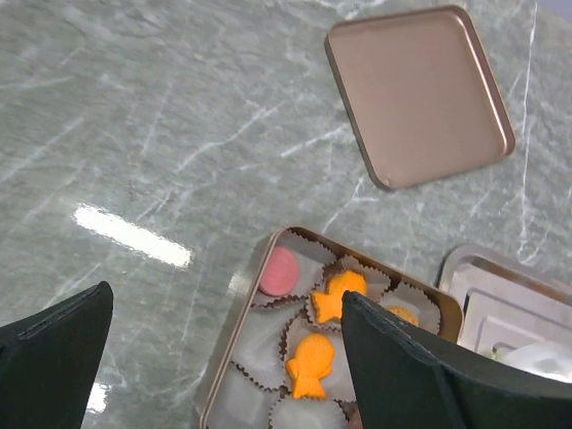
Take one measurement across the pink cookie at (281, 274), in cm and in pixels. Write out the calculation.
Actual size ≈ 4.4 cm
Edges: (272, 296), (291, 251)
Size in the image = sqrt((291 - 272)^2 + (296 - 251)^2) = 49 px
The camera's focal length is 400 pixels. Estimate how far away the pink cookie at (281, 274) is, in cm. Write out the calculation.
Distance = focal length * actual size / size in the image = 400 * 4.4 / 49 = 35.9 cm
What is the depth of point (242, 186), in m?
0.38
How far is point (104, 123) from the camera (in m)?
0.36
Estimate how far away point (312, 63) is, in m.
0.41
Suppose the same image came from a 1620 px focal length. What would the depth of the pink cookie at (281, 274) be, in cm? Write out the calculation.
Distance = focal length * actual size / size in the image = 1620 * 4.4 / 49 = 145.5 cm
